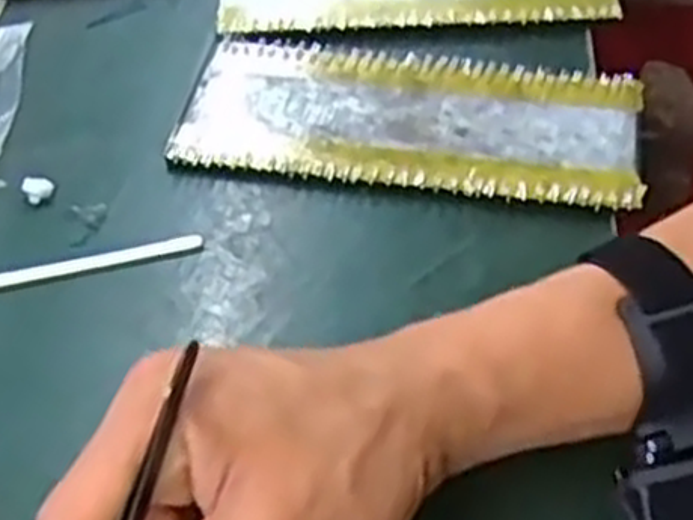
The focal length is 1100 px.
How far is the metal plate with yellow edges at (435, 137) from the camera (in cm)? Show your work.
Edge pixels: (189, 98), (641, 146)
Physical size ≈ 20.6 cm
Size in the image = sqrt((641 - 189)^2 + (146 - 98)^2) = 455 px
Depth = focal length * physical size / size in the image = 1100 * 20.6 / 455 = 49.8 cm
